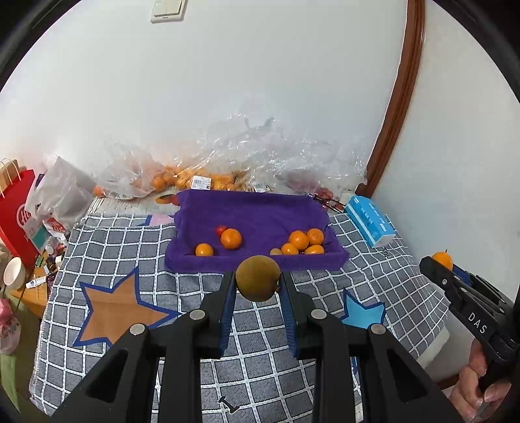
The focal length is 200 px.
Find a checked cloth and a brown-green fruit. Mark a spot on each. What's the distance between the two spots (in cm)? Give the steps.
Checked cloth: at (104, 241), depth ≈ 33.5 cm
Brown-green fruit: at (257, 278), depth ≈ 10.9 cm
Difference in the image plane ≈ 32.5 cm
Depth difference = 33.5 - 10.9 = 22.6 cm
Straight-line distance = √(difference in the image plane² + depth difference²) = √(32.5² + 22.6²) = 39.6 cm
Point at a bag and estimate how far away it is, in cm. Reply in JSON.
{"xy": [182, 181], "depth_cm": 51.0}
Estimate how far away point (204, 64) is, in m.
0.381
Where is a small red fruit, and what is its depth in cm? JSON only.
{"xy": [221, 229], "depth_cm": 40.3}
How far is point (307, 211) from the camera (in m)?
0.526
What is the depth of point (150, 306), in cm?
26.9
